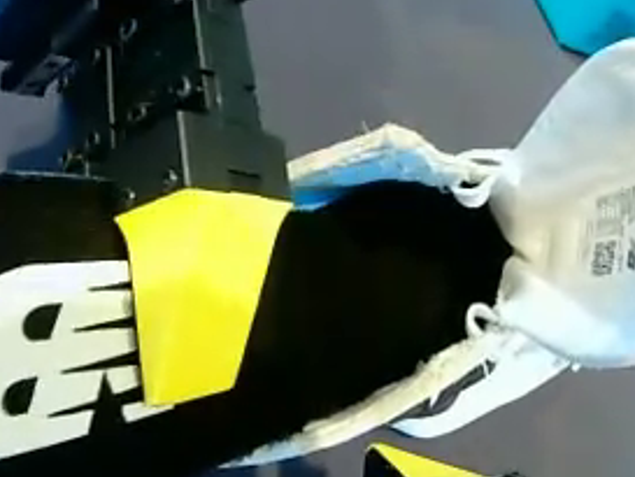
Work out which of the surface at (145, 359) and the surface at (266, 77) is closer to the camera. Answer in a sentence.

The surface at (145, 359) is closer.

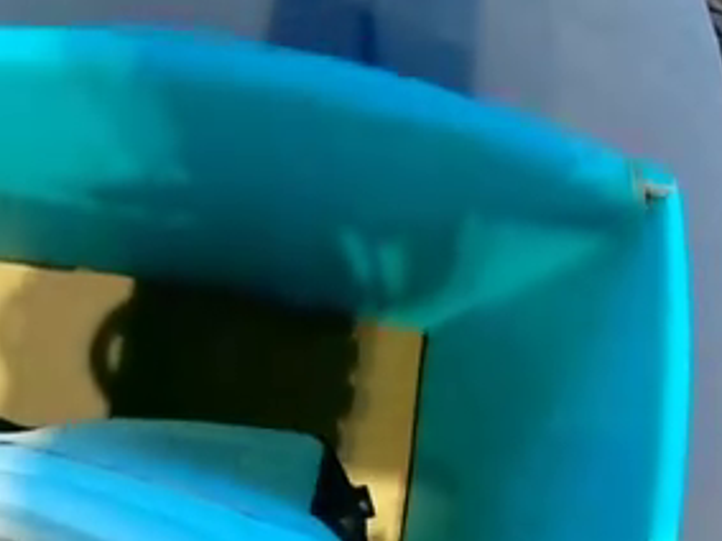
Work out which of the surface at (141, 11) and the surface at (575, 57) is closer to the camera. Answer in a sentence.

The surface at (141, 11) is closer.

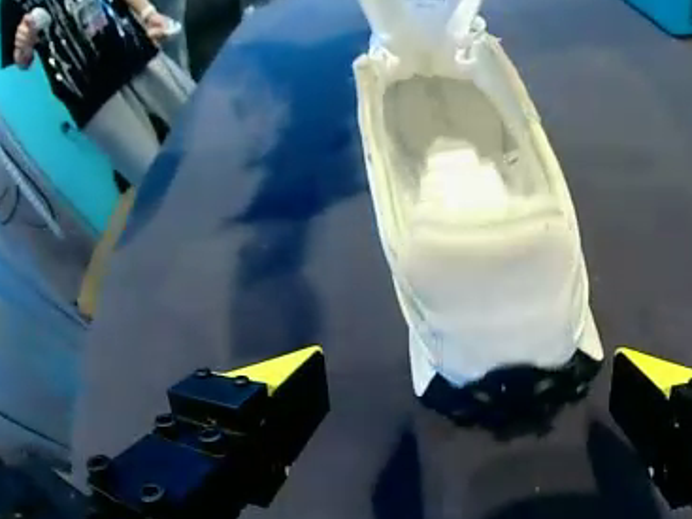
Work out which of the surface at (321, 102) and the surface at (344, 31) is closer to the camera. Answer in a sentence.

The surface at (321, 102) is closer.

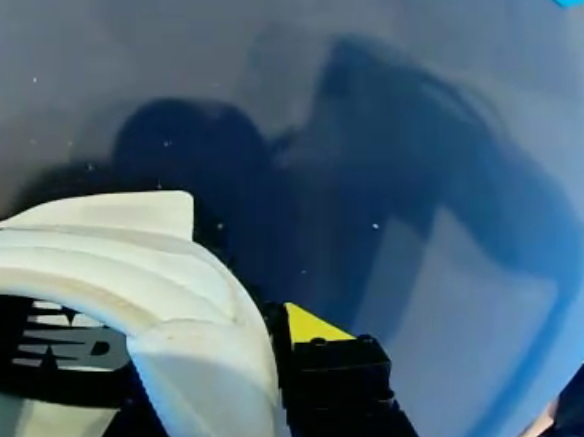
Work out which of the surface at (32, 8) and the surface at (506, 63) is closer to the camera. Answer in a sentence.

The surface at (32, 8) is closer.

